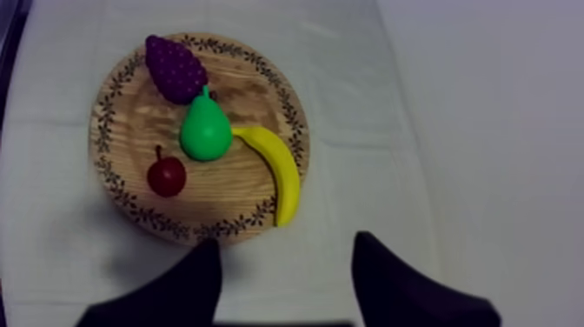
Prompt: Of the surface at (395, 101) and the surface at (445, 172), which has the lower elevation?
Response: the surface at (395, 101)

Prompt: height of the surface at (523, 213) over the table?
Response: ~18.2 cm

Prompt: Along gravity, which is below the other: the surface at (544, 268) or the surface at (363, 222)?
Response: the surface at (363, 222)

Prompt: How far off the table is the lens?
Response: ~41.8 cm

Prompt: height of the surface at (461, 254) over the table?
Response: ~5.0 cm

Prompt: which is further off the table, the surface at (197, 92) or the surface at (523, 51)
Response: the surface at (523, 51)

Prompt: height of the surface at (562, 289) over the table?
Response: ~23.5 cm

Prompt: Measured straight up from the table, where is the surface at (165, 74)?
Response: ~4.2 cm

